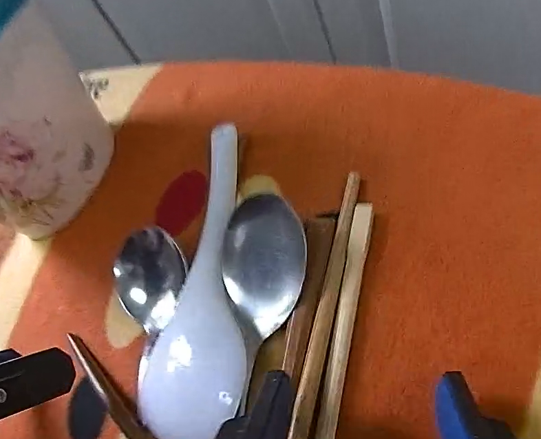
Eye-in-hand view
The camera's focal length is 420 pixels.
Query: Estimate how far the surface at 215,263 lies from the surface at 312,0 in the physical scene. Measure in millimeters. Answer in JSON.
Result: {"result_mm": 457}
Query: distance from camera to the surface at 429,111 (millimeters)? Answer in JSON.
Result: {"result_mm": 179}
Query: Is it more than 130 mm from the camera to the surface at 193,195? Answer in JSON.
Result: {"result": true}
